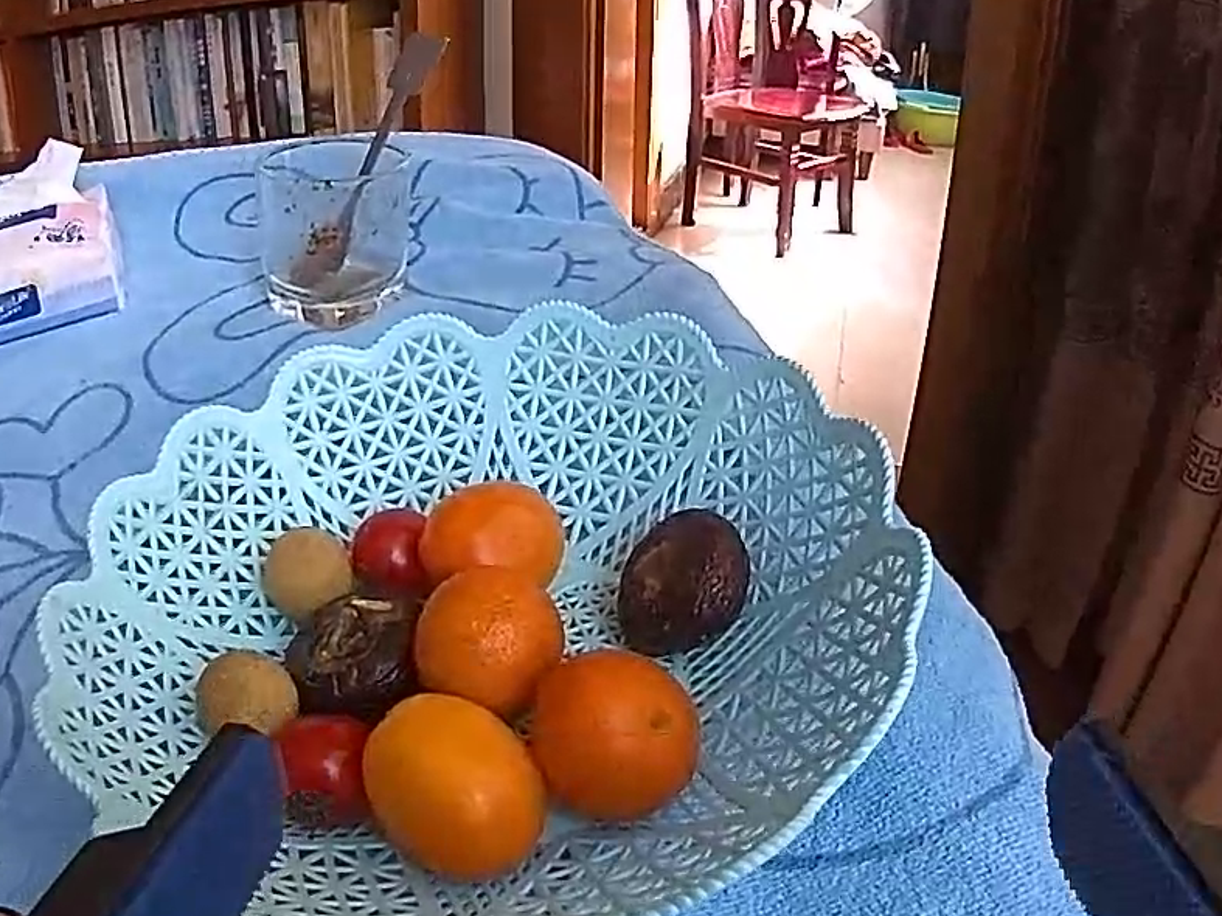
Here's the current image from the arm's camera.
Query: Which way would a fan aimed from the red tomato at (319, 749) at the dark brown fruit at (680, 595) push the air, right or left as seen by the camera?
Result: Right.
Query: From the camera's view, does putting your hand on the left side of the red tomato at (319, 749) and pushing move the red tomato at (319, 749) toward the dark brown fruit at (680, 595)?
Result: Yes.
